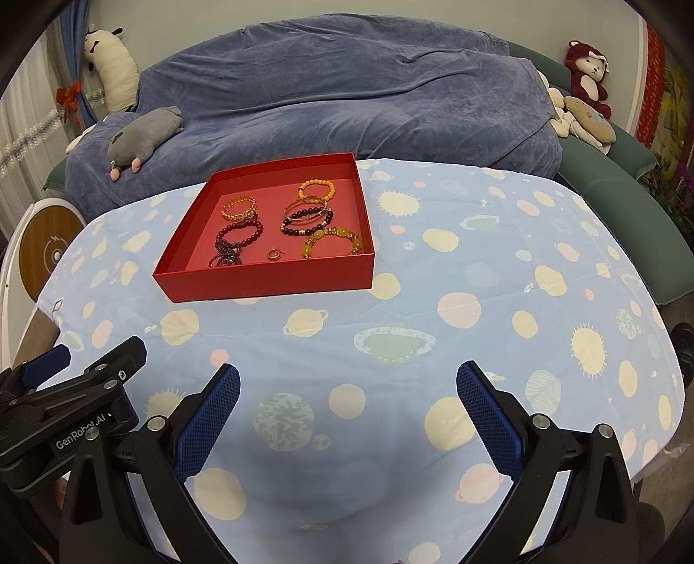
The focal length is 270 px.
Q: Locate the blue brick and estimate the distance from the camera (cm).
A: Can't see any blue brick
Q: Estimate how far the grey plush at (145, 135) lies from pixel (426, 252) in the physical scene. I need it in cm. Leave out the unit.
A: 118.5
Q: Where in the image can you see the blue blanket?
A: (347, 96)
